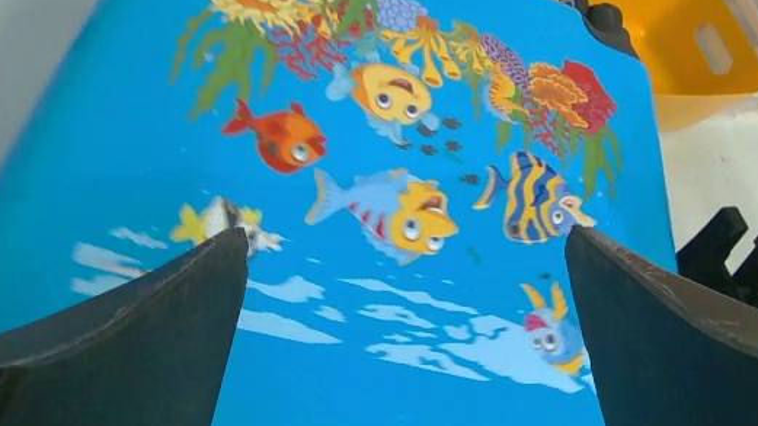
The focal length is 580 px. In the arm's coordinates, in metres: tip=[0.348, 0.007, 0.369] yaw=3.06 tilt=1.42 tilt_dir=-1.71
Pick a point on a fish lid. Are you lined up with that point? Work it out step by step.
Fish lid: at (379, 170)
Spot straight below the gripper: (348, 343)
Gap right in the image: about 0.009 m
Gap up in the image: about 0.088 m
Image right, in the arm's axes = (cos(yaw), sin(yaw)) = (cos(3.06), sin(3.06)) = (-0.997, 0.082)
Image up, in the arm's axes = (-sin(yaw), cos(yaw)) = (-0.082, -0.997)
Move = gap right * image right + gap up * image up = 0.009 * (-0.997, 0.082) + 0.088 * (-0.082, -0.997) = (-0.016, -0.087) m
New position = tip + move = (0.348, 0.007) + (-0.016, -0.087) = (0.332, -0.080) m
Length of the move = sqrt((-0.016)^2 + (-0.087)^2) = 0.088 m
Lined up (within 0.02 m)? 0.088 >= 0.02, so no
